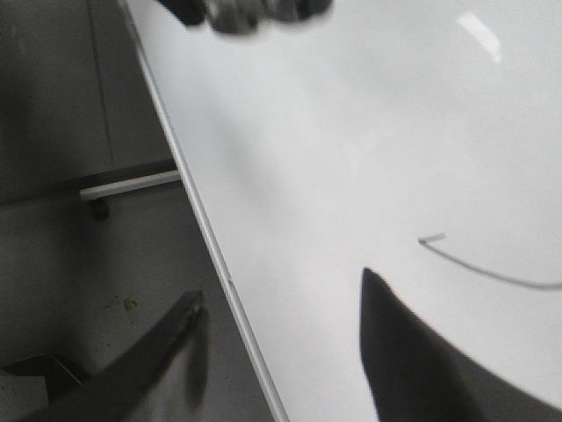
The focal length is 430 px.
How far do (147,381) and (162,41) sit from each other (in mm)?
606

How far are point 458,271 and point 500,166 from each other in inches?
3.25

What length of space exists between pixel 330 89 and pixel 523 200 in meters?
0.196

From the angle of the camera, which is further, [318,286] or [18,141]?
[18,141]

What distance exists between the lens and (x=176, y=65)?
580 millimetres

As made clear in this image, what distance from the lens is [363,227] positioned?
372 millimetres

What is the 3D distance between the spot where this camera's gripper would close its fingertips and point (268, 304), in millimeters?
317

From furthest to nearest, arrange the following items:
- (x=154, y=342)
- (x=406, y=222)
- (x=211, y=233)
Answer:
(x=211, y=233) > (x=406, y=222) > (x=154, y=342)

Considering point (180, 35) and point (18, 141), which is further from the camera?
point (18, 141)

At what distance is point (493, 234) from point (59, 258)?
3.428 ft

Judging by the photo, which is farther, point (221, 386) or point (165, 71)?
point (221, 386)

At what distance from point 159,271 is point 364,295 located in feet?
3.510

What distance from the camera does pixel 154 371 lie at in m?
0.076

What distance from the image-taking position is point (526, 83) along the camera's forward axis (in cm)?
31.7

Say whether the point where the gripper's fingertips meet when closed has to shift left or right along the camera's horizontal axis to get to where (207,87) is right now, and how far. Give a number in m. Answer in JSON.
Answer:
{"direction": "left", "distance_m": 0.089}

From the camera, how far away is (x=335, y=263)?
0.377 metres

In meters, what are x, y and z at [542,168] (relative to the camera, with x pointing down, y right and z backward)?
(-0.023, 0.184, -0.304)

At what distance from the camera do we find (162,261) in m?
1.135

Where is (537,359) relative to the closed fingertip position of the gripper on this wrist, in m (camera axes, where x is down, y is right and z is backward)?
(0.072, 0.167, -0.169)

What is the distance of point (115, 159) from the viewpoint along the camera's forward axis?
1.170m

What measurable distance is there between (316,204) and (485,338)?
172 mm

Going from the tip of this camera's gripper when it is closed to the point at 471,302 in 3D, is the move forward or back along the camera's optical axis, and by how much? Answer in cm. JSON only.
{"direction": "forward", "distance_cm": 19.6}

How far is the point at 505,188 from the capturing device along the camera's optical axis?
1.034 ft

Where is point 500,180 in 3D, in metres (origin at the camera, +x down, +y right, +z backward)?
(-0.015, 0.162, -0.318)

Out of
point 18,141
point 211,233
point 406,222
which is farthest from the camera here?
point 18,141

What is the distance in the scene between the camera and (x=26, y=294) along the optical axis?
1.023m

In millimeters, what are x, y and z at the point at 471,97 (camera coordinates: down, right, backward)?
(-81, 151, -339)
